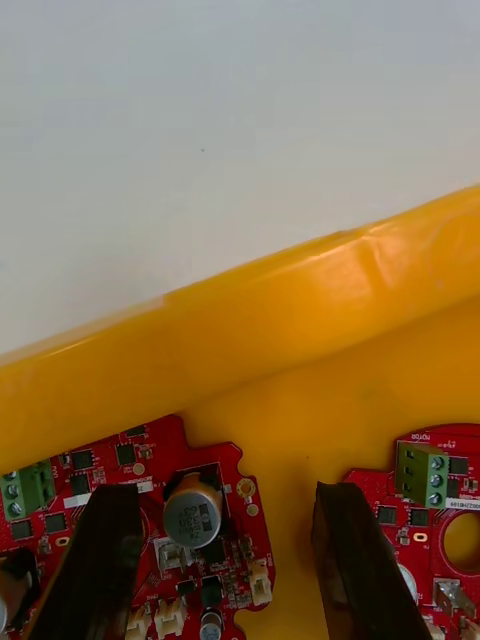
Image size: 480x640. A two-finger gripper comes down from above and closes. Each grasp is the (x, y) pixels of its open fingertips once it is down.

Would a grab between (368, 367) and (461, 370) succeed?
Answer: No

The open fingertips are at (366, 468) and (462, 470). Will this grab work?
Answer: Yes

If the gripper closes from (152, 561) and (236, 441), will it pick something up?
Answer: Yes

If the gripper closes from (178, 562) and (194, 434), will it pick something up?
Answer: Yes

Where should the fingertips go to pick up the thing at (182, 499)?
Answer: [[130, 491], [255, 505]]

